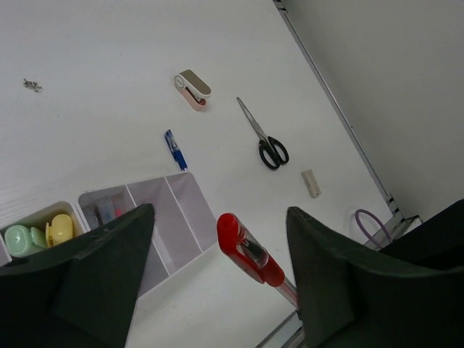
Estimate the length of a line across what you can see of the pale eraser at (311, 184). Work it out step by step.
Physical span: about 5.6 cm
Endpoints: (305, 170), (317, 197)
Apparent span = sqrt((317 - 305)^2 + (197 - 170)^2) = 30 px
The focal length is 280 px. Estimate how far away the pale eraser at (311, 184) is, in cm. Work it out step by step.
Distance from the camera = focal length * physical span / apparent span = 280 * 5.6 / 30 = 52.3 cm
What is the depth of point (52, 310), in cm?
6.5
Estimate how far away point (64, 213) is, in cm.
22.0
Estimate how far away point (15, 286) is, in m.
0.054
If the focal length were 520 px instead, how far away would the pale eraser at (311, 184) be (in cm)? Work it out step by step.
Distance from the camera = focal length * physical span / apparent span = 520 * 5.6 / 30 = 97.1 cm
